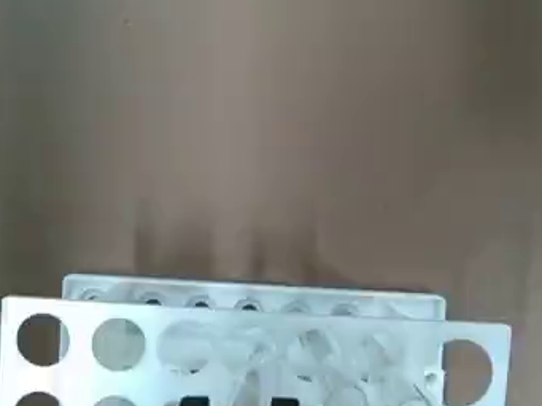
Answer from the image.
the test tube rack at (x=242, y=373) distance from lens = 26.4 cm
the test tube rack at (x=242, y=373)–the point at (x=199, y=228) distance = 11.7 cm
sensor-to-point at (x=105, y=373) distance = 26.1 cm
the point at (x=402, y=144) range from camera = 36.6 cm
camera-to-point at (x=525, y=386) distance = 36.8 cm
the point at (x=199, y=228) distance to camera = 36.0 cm
point-to-point distance the point at (x=434, y=268)–the point at (x=402, y=144) = 7.6 cm
the point at (x=434, y=268) depth (from camera) = 36.6 cm
